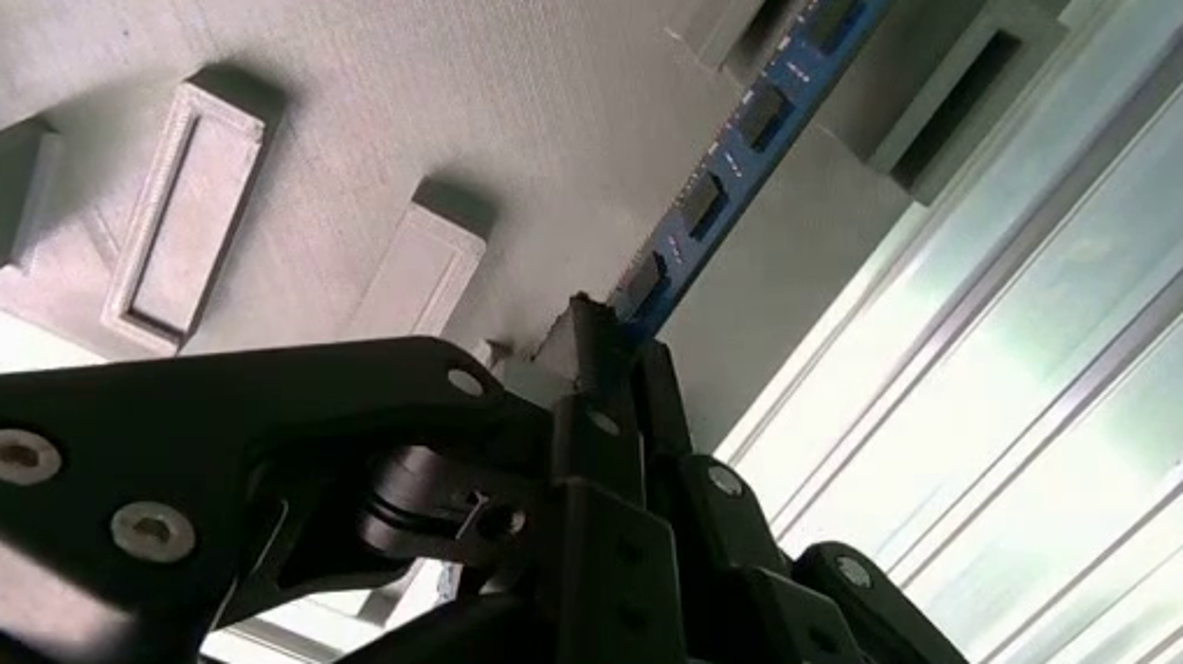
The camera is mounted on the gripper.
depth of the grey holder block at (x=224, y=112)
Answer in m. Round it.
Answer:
0.17 meters
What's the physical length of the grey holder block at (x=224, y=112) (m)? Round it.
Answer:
0.06 meters
